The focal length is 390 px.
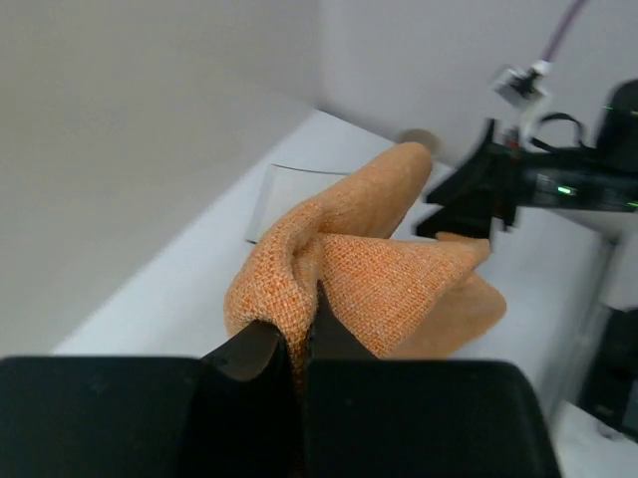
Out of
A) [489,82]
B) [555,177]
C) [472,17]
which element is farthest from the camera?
[489,82]

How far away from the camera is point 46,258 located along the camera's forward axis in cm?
57.7

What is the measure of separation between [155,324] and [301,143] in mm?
524

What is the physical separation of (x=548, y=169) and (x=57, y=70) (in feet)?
1.804

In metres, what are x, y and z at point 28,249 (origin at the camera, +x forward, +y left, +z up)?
(0.546, 0.410, -0.010)

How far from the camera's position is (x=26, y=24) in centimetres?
41.3

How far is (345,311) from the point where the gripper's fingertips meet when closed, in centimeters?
1.9

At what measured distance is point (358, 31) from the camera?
0.809 m

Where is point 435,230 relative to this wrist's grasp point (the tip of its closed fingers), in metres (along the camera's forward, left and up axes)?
(0.258, -0.127, 0.029)

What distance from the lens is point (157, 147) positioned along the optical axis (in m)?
0.643

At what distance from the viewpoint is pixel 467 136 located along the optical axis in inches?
32.75

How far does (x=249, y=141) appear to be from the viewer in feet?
2.764

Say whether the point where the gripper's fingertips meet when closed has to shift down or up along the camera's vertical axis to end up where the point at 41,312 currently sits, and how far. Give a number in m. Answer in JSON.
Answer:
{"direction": "down", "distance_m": 0.095}

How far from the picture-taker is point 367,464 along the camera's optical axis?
1.14 inches

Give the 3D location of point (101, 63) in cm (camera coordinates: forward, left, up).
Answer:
(49.7, 28.0, 23.0)

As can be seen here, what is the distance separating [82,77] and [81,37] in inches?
1.83

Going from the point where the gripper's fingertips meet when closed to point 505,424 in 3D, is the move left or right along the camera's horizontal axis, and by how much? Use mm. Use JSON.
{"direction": "right", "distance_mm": 21}

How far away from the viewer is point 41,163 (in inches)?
19.65

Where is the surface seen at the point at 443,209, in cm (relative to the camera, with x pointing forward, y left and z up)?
(39.4, -12.5, 3.3)

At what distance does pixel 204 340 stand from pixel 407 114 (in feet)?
2.107

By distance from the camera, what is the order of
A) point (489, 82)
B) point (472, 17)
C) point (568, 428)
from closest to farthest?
point (568, 428) < point (472, 17) < point (489, 82)

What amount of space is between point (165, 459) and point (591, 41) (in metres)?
0.763

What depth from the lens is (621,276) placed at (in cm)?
72.1

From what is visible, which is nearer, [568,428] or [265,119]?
[568,428]

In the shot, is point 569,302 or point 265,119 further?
point 265,119

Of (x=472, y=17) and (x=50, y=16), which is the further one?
(x=472, y=17)

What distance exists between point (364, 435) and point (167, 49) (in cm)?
65.2
